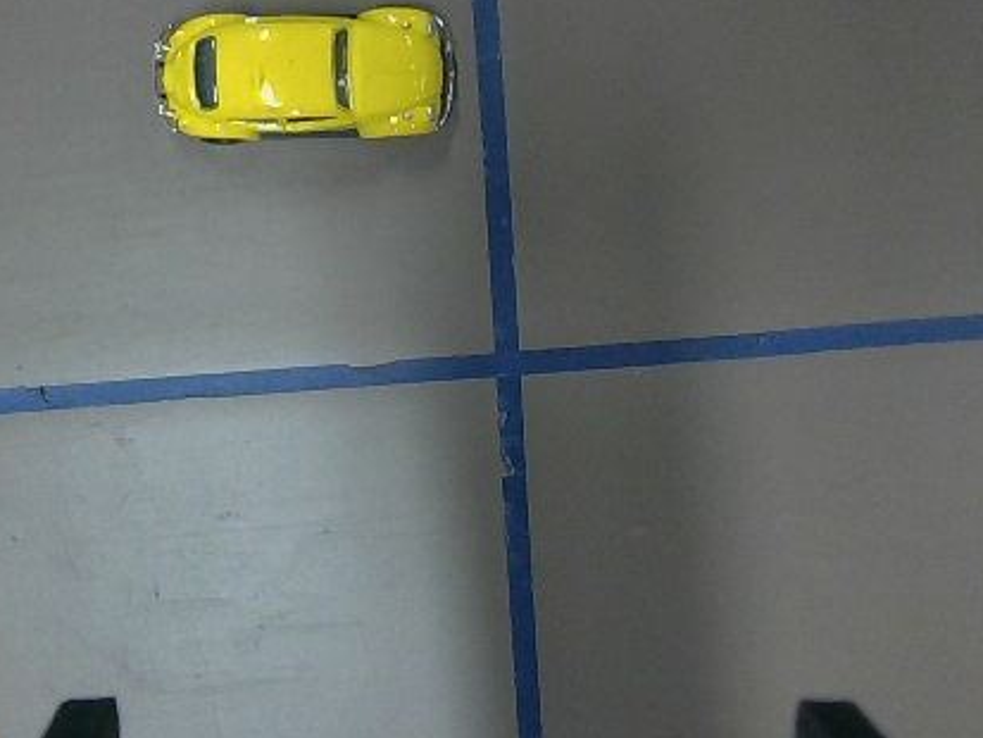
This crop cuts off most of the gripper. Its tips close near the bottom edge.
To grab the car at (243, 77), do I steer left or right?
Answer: left
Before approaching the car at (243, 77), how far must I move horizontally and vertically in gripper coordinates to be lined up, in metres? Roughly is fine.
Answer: left: 0.06, up: 0.12
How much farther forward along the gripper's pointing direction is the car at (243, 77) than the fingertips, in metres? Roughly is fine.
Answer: 0.26
